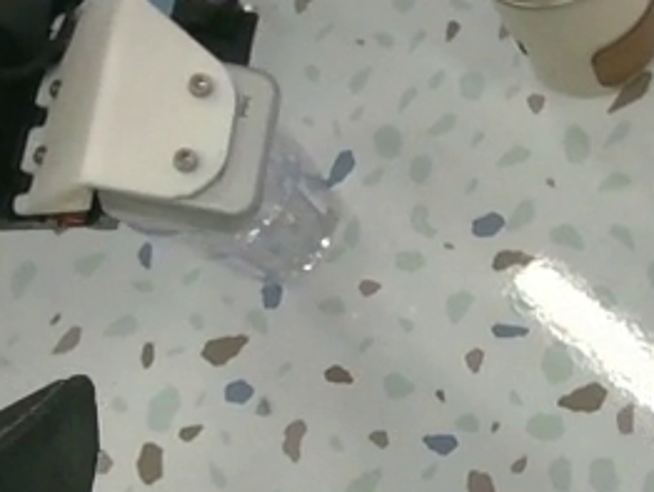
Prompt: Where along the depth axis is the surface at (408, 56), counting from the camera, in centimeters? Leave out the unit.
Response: 51.5

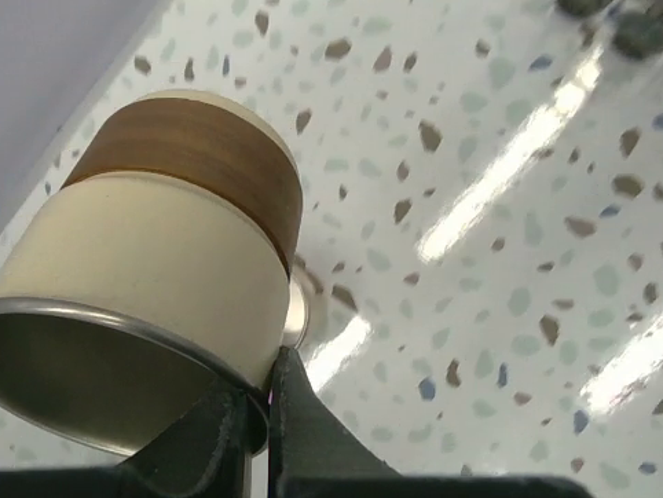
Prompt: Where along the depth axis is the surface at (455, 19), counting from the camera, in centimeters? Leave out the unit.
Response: 41.1

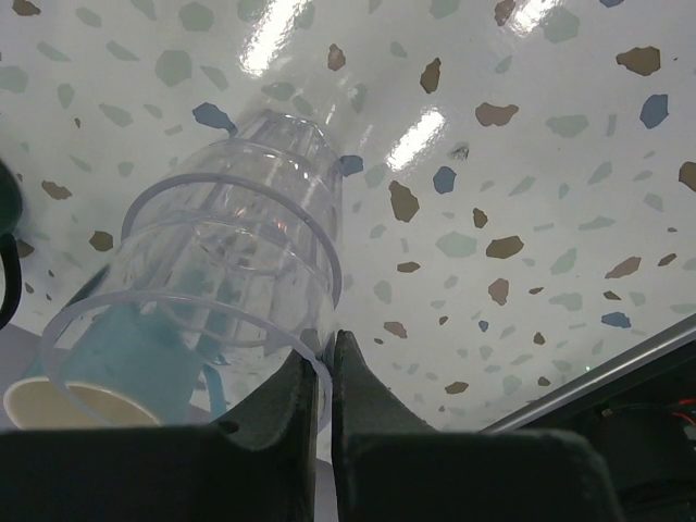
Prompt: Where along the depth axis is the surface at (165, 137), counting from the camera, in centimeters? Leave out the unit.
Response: 22.4

